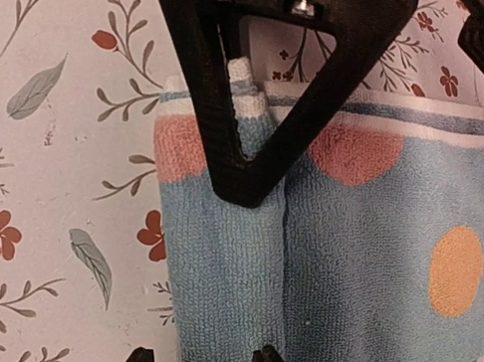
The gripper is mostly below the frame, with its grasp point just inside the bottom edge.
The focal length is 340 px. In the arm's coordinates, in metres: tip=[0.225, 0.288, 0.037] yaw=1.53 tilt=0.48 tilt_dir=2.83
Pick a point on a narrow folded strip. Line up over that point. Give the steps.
Narrow folded strip: pixel (223, 250)
Where the gripper would land: (198, 345)
Offset right in the picture ≈ 0.009 m
Offset up in the picture ≈ 0.032 m
Picture right, in the arm's axes = (cos(yaw), sin(yaw)) = (cos(1.53), sin(1.53)) = (0.041, 0.999)
Picture up, in the arm's axes = (-sin(yaw), cos(yaw)) = (-0.999, 0.041)
Move = offset right * picture right + offset up * picture up = 0.009 * (0.041, 0.999) + 0.032 * (-0.999, 0.041) = (-0.032, 0.010) m
New position = tip + move = (0.225, 0.288) + (-0.032, 0.010) = (0.193, 0.298) m
Length of the move = sqrt((-0.032)^2 + 0.010^2) = 0.034 m
Lined up to begin with (within 0.02 m)? 0.034 >= 0.02, so no
